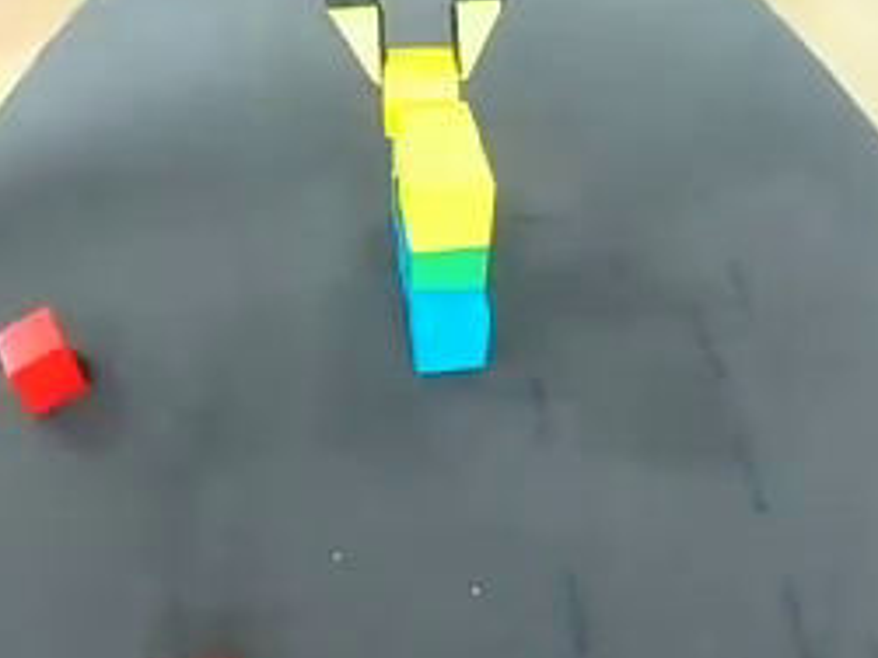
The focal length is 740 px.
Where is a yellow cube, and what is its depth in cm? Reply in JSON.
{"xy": [442, 180], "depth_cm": 24.7}
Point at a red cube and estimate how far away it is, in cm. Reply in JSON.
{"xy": [40, 358], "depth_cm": 27.2}
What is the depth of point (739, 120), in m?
0.455
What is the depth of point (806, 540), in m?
0.273
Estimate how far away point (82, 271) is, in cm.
34.5
